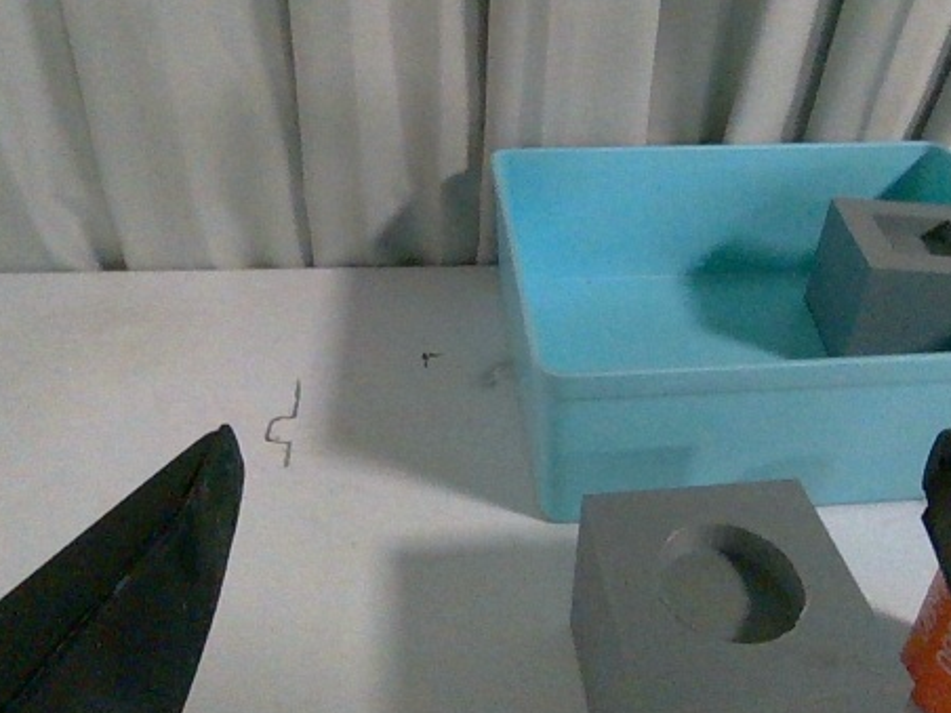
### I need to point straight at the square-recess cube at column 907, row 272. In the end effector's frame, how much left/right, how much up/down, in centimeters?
right 22.6 centimeters, then down 16.9 centimeters

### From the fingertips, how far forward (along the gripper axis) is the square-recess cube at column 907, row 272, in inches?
12.8 inches

